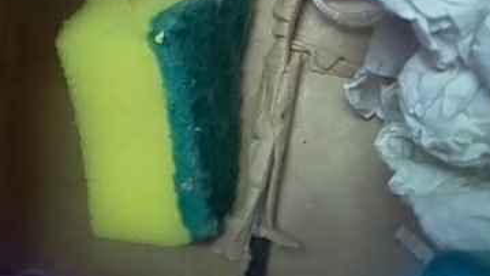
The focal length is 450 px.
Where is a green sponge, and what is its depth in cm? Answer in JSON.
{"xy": [150, 58], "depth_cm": 8.2}
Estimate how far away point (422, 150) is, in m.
0.071
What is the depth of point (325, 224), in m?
0.111
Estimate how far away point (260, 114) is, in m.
0.111
